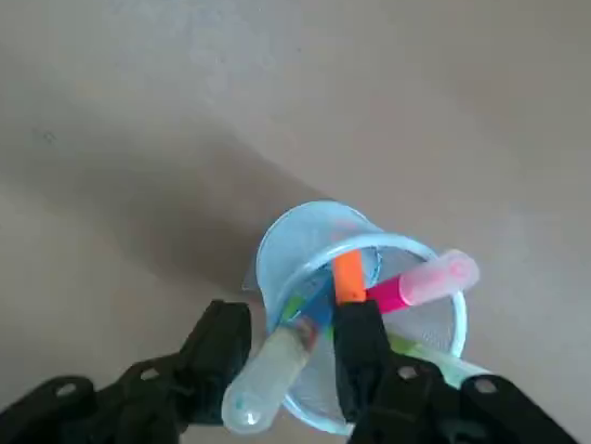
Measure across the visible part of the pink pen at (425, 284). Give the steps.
Real span ~ 1.3 cm
Opposite edges: (417, 266), (432, 300)
Apparent span = sqrt((432 - 417)**2 + (300 - 266)**2) = 37 px
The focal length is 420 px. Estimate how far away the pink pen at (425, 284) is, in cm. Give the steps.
Depth = focal length * real span / apparent span = 420 * 1.3 / 37 = 14.8 cm
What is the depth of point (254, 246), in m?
0.254
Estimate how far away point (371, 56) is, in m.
0.251
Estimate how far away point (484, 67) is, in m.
0.269
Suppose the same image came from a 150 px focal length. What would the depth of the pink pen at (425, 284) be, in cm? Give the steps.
Depth = focal length * real span / apparent span = 150 * 1.3 / 37 = 5.3 cm
